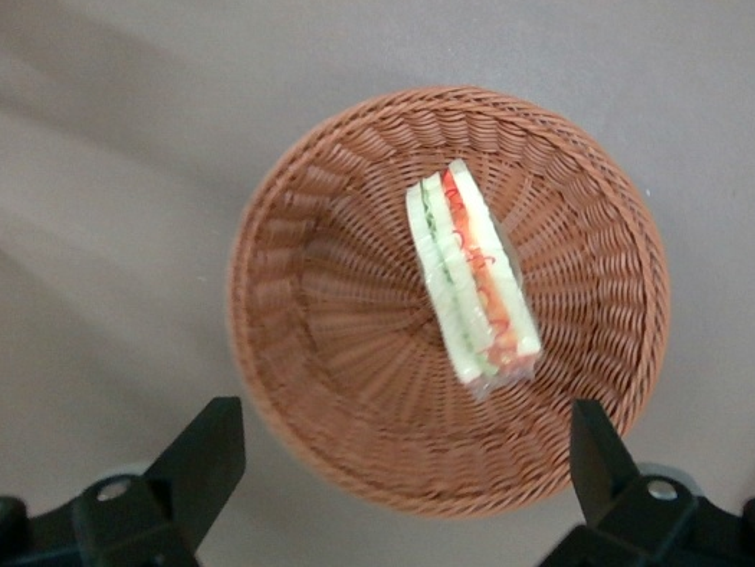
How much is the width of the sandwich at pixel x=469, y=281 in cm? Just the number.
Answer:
5.2
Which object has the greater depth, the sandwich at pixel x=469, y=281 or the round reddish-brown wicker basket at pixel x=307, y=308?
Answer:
round reddish-brown wicker basket
